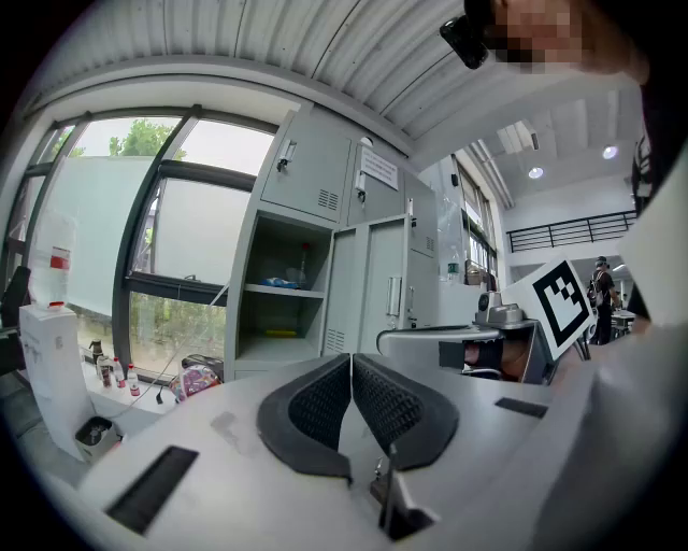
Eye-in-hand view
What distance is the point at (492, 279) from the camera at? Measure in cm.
about 196.2 cm
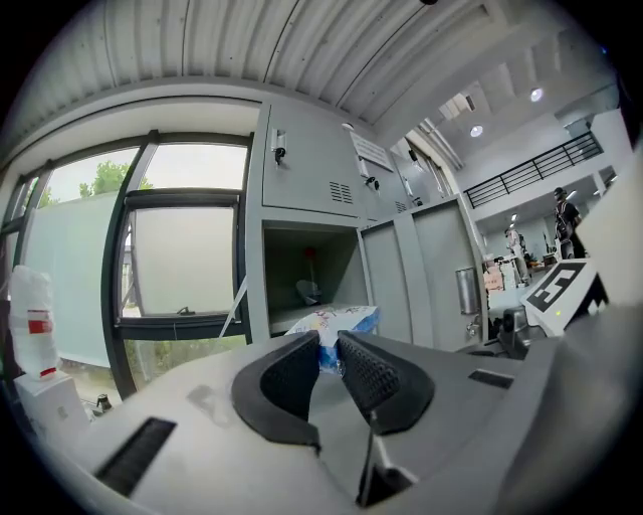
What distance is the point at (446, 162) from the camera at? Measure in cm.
about 425.7 cm
